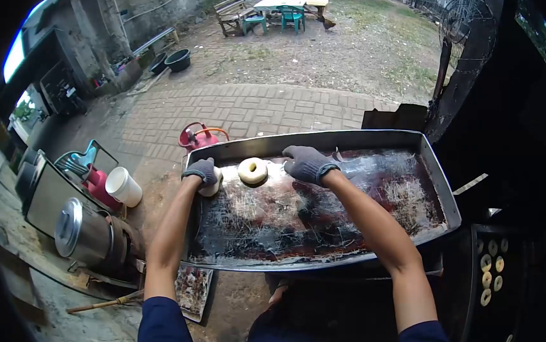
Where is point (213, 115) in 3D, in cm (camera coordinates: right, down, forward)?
(-72.6, -67.4, 224.3)

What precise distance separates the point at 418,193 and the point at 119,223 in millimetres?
1939

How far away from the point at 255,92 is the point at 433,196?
7.794 ft

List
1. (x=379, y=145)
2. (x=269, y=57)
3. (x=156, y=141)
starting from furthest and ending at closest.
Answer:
1. (x=269, y=57)
2. (x=156, y=141)
3. (x=379, y=145)

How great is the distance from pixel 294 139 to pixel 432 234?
1.721 ft

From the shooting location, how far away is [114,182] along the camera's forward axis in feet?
4.724

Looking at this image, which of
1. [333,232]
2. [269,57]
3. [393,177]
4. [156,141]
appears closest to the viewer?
[333,232]

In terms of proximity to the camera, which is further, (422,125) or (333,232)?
(422,125)

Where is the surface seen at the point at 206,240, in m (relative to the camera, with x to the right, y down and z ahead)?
(-0.186, 0.193, 0.499)

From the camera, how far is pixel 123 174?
1483 mm

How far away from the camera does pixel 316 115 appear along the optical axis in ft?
6.714

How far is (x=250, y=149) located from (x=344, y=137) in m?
0.300

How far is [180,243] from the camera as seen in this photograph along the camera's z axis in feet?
1.136

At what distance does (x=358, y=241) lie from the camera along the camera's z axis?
17.40 inches

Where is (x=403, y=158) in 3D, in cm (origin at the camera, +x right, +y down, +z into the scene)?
(43.8, -4.4, 55.6)

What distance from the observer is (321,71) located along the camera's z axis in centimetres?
259.6

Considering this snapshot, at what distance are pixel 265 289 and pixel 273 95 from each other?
83.32 inches

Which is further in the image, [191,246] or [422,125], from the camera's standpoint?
[422,125]

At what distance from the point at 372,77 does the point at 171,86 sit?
3.395 metres

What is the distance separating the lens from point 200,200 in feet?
1.853

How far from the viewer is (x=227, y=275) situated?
1300 millimetres

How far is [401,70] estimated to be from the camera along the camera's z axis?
98.54 inches

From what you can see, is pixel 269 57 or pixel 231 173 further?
pixel 269 57
